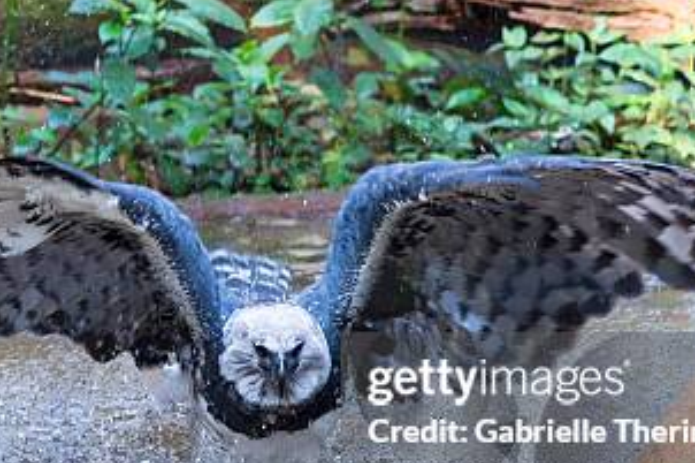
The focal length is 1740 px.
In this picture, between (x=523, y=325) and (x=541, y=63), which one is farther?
(x=541, y=63)

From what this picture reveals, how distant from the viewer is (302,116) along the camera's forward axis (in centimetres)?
883

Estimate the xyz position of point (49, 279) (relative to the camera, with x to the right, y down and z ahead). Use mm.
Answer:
(-835, 136, 4840)

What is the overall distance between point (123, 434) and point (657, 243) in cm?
166

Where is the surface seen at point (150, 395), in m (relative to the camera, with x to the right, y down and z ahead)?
(-0.62, 0.51, 5.44)

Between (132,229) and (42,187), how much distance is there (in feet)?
1.20

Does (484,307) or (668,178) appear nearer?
(668,178)

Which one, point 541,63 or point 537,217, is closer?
point 537,217

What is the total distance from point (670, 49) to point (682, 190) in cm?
487

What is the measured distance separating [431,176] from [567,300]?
646mm

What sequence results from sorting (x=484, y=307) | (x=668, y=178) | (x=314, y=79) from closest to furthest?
(x=668, y=178) → (x=484, y=307) → (x=314, y=79)

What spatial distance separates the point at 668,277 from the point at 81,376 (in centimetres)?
197

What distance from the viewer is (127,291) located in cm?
492

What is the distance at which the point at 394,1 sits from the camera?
8.83 meters

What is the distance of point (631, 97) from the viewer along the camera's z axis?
29.0 ft

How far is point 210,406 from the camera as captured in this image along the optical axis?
4.89 m

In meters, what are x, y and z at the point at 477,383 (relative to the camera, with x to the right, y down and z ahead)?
(0.39, 0.45, 5.24)

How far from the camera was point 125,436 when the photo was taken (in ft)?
16.6

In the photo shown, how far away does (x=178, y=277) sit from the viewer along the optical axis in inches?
188

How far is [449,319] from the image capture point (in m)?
4.95

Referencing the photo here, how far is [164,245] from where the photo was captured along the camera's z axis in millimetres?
4640

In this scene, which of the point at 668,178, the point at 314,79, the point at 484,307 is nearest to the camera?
the point at 668,178

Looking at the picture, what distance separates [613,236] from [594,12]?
4.64 metres
